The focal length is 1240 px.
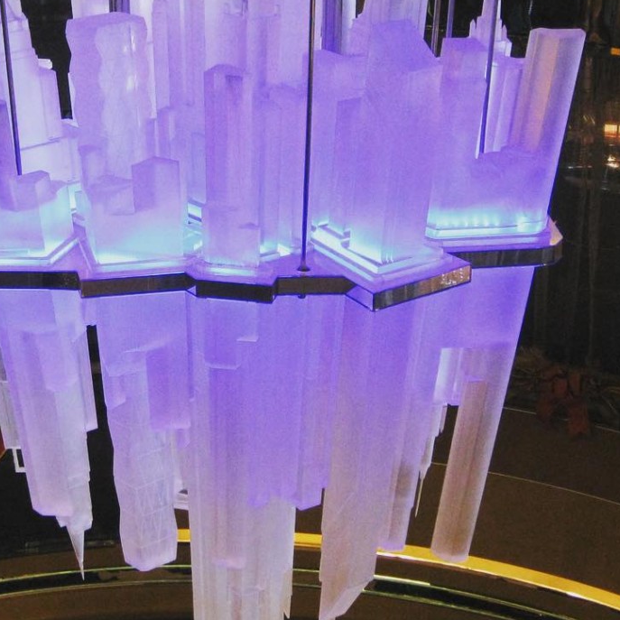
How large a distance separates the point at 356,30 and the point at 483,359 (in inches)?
18.9

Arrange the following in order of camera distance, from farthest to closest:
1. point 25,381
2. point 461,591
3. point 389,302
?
point 461,591, point 25,381, point 389,302

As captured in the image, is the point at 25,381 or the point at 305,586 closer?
the point at 25,381

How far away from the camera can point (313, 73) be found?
1438 mm

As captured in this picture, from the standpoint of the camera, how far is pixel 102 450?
484cm

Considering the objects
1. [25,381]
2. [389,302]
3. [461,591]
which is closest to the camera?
[389,302]

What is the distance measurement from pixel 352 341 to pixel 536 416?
4402mm

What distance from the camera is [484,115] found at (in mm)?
1587

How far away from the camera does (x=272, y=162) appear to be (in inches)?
56.7

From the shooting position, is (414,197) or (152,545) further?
(152,545)

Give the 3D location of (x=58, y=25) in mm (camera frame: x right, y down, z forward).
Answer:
(-1069, -1207, 5185)

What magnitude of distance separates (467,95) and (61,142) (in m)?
0.51

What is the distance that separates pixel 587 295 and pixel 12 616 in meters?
3.03

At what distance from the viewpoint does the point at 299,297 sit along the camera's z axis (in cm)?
149

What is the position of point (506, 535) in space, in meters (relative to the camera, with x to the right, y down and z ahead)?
(0.80, 0.91, 5.06)

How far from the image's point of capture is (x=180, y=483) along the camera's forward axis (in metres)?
1.92

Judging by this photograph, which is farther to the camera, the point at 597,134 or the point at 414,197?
the point at 597,134

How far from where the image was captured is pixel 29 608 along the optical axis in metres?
5.16

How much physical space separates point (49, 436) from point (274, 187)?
1.70ft

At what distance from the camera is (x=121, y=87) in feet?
4.62

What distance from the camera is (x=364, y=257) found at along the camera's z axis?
142 cm

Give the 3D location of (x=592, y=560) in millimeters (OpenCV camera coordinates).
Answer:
(1116, 991, 4960)

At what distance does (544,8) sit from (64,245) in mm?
3828
